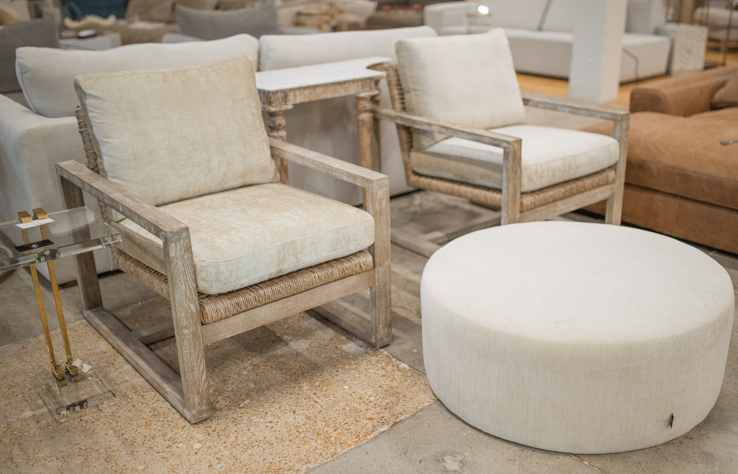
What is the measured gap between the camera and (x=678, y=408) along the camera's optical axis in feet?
4.98

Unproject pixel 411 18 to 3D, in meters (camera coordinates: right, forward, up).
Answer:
(0.51, 7.85, 2.60)

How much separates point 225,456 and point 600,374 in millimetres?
899

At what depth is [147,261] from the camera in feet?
5.99

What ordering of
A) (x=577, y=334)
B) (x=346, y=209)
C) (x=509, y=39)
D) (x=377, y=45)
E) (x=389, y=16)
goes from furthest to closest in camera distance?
(x=389, y=16)
(x=509, y=39)
(x=377, y=45)
(x=346, y=209)
(x=577, y=334)

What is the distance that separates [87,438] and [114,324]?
55cm

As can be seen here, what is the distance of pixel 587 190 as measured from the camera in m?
2.57

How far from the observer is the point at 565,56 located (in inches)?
249

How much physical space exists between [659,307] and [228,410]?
112 cm

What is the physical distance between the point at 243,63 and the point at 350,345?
0.96 metres

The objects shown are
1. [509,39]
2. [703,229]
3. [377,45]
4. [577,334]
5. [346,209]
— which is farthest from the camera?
[509,39]

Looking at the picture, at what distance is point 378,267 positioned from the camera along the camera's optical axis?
1.96 metres

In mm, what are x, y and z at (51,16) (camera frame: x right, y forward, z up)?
(-1875, 3893, 1306)

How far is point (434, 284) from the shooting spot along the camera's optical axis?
1671 millimetres

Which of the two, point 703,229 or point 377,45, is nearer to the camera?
point 703,229

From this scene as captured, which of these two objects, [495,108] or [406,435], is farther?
[495,108]

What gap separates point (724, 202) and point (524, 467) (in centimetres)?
158

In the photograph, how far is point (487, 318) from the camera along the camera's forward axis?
151 cm

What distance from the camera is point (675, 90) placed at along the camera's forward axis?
3248 mm

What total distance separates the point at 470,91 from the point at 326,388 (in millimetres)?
1398

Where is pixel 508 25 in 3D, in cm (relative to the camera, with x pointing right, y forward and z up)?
(157, 739, 237)

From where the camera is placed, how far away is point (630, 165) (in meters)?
2.83

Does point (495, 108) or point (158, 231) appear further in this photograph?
point (495, 108)
